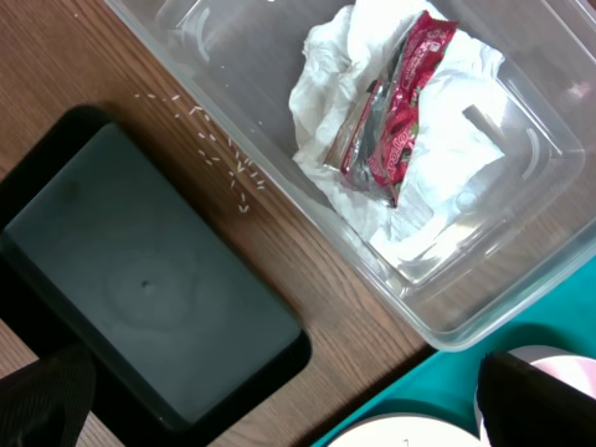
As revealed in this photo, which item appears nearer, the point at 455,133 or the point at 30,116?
the point at 455,133

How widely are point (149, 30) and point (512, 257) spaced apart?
0.35 m

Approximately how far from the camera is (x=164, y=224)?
35.0 cm

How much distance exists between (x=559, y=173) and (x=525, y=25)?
118 millimetres

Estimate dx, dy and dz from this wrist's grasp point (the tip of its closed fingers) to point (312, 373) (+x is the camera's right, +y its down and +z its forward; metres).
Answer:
(0.016, 0.101, 0.269)

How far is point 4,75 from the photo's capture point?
0.34 meters

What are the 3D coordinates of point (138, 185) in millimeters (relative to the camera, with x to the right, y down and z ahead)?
(-138, -33, 346)

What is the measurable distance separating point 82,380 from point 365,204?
231 millimetres

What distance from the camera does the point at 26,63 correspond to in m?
0.34

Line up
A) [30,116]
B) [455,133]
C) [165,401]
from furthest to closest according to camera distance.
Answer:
[165,401], [30,116], [455,133]

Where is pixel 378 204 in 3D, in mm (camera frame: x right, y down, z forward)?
(58, -14, 295)

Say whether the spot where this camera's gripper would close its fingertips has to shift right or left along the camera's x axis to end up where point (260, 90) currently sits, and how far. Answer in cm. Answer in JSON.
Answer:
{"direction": "left", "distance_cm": 2.8}

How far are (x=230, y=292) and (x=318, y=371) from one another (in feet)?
0.35

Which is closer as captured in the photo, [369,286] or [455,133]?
[455,133]

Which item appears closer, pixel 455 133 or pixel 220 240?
pixel 455 133

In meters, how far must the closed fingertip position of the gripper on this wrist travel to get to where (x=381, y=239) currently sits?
0.24

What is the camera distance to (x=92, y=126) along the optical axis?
13.17 inches

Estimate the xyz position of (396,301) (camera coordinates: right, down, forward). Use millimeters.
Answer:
(62, 49, 256)

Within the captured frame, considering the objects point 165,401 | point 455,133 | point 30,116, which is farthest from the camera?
point 165,401

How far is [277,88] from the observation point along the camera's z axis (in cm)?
32.7

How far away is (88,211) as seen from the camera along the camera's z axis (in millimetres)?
352

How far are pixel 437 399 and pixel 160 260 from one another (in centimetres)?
27.4

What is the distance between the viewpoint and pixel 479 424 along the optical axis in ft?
1.14

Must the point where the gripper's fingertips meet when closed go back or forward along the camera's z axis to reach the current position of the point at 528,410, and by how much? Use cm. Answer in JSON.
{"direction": "back", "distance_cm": 1.7}

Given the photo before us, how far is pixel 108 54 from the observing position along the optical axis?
33.4cm

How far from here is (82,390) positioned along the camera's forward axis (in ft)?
0.29

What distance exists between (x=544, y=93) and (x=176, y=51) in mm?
288
